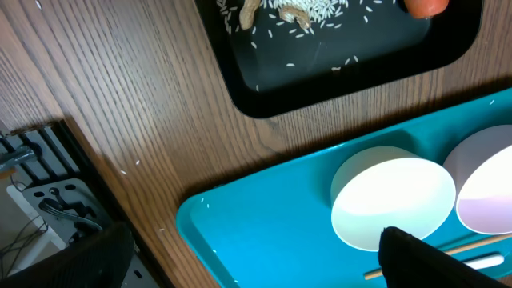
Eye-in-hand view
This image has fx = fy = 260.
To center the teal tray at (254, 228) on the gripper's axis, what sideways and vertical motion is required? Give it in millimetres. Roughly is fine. left by 2, then down by 168
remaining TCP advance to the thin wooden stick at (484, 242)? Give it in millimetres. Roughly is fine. 185
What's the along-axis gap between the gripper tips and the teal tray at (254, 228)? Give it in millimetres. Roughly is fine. 179
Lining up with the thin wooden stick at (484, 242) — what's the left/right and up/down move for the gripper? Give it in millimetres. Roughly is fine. right by 309, then down by 201
